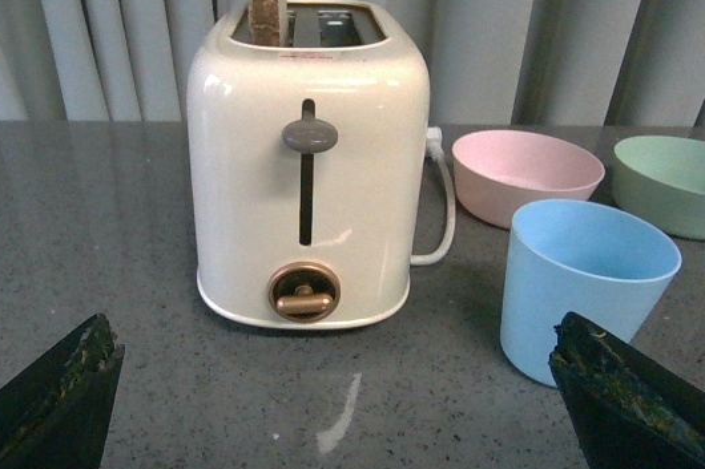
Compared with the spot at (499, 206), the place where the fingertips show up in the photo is lower.
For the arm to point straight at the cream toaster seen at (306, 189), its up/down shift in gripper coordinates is 5 cm down.
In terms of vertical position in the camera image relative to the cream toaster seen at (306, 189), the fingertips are further down.
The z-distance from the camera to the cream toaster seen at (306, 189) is 26 cm.
